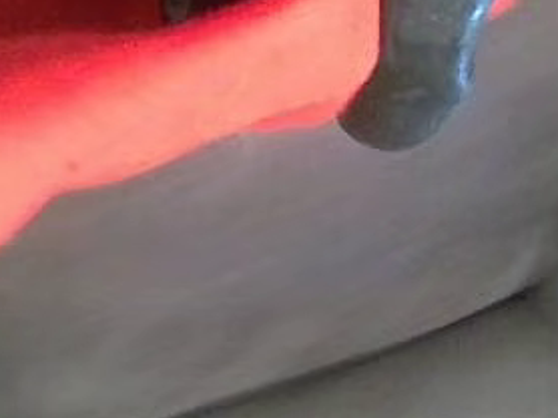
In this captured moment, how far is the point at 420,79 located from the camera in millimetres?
72

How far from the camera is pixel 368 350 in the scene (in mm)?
810

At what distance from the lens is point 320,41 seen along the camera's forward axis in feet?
0.210

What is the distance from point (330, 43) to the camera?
6.5cm

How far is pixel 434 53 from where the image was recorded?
68mm

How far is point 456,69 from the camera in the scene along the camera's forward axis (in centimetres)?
7.4

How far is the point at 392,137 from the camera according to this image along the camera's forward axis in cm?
8.5

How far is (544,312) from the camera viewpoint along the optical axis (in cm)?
83.7

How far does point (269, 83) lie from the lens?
0.217 feet
